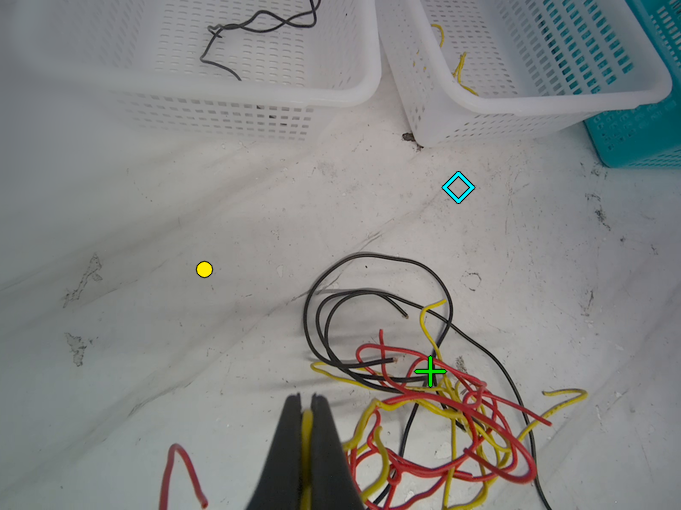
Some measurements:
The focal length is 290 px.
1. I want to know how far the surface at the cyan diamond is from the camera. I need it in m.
~0.359 m.
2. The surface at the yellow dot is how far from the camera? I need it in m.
~0.256 m.
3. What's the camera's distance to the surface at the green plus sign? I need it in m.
~0.284 m.
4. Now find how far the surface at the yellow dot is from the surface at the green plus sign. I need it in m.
~0.230 m.
